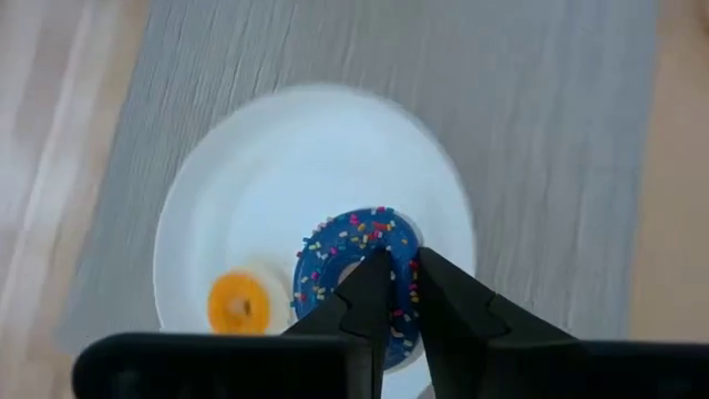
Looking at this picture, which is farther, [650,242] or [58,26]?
[58,26]

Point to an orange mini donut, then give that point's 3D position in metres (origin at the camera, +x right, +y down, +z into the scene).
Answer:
(240, 300), at (-0.064, 0.054, 0.197)

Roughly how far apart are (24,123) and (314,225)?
29.3 cm

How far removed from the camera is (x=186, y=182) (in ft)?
0.76

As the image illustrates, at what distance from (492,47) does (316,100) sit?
10.7cm

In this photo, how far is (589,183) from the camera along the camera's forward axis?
181 millimetres

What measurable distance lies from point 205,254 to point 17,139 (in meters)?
0.23

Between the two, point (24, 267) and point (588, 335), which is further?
point (24, 267)

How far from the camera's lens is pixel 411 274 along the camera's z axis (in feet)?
0.32

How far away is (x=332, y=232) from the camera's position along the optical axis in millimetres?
109

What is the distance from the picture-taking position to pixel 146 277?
24.5 cm

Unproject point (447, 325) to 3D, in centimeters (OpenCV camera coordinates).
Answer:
(1.8, 2.5, 7.2)

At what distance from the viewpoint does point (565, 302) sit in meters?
0.17

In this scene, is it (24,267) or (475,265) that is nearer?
(475,265)

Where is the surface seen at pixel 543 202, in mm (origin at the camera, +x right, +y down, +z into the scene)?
(97, -1, 186)

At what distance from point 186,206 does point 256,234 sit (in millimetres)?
53

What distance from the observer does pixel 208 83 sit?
0.26 m

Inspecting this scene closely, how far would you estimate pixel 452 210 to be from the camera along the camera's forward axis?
6.96 inches
